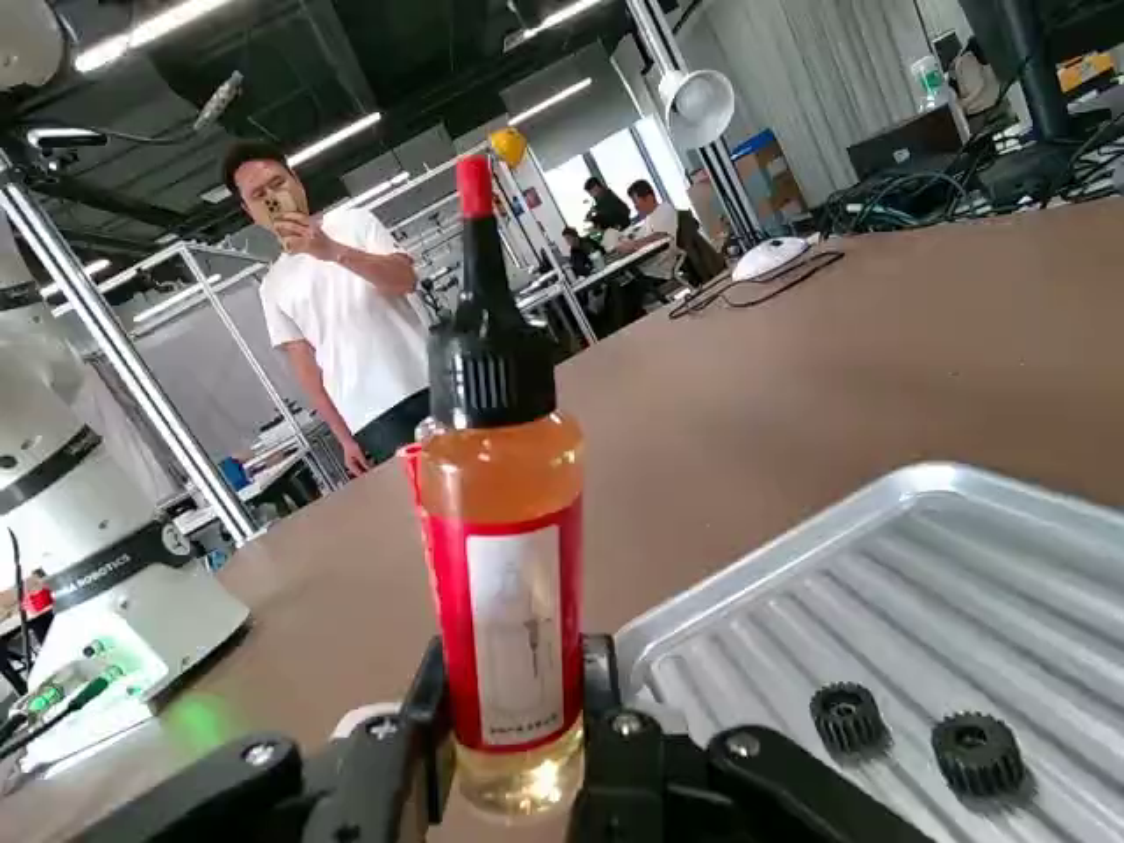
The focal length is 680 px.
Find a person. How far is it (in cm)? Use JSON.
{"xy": [341, 308], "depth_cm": 195.4}
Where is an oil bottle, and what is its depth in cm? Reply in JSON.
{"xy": [497, 529], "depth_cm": 11.4}
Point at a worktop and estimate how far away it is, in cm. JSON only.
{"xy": [792, 387], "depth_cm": 57.7}
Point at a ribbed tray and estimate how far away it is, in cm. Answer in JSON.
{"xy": [984, 564], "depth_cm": 26.9}
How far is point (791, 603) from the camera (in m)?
0.31
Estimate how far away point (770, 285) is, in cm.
101.1
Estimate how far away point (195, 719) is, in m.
0.56
